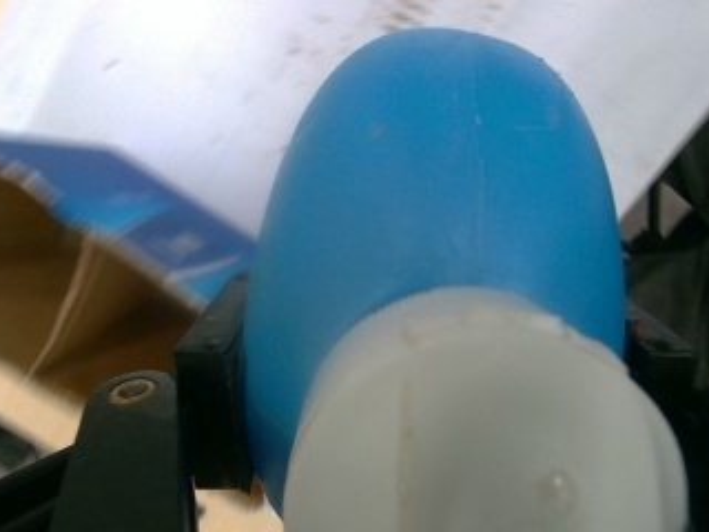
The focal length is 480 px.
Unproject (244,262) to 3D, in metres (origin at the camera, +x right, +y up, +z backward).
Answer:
(-0.079, 0.002, -0.348)

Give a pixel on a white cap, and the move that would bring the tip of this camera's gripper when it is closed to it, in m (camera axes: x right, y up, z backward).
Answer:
(492, 433), offset (0.005, -0.013, 0.055)

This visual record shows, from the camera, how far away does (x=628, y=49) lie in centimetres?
36.3

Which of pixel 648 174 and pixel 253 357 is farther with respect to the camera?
pixel 648 174

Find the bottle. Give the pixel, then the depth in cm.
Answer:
(448, 200), 8.3 cm

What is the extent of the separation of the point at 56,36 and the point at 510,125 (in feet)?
1.433

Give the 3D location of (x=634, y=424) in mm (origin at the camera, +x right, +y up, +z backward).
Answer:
(35, -20, -59)

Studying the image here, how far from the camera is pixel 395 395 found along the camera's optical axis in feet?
0.199

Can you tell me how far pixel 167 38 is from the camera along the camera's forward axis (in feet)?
1.267

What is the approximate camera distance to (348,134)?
0.303 ft

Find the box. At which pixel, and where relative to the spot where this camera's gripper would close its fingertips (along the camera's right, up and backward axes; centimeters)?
(27, 275), offset (-25.0, 0.0, -23.9)

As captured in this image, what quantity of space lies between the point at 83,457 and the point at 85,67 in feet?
1.384

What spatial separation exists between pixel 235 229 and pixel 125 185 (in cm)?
9.4

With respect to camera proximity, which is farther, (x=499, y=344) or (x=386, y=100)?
(x=386, y=100)

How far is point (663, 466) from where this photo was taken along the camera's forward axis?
5.9 cm

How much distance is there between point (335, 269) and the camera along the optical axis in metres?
0.084

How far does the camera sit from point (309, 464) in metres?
0.062

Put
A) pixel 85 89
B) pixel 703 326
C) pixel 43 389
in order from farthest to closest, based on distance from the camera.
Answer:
1. pixel 703 326
2. pixel 85 89
3. pixel 43 389

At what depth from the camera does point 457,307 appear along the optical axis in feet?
0.224

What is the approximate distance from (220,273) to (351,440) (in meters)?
0.255
